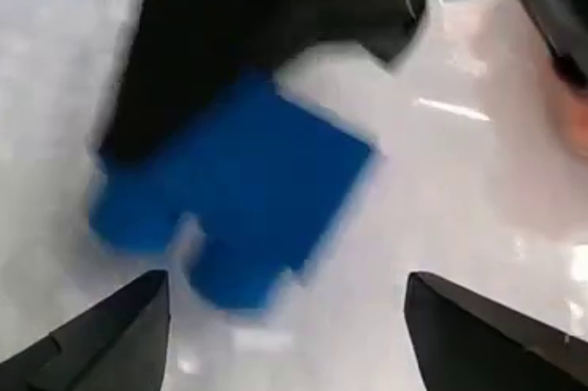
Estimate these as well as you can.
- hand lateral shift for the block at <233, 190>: 1.2 cm left
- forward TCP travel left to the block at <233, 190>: 1.5 cm
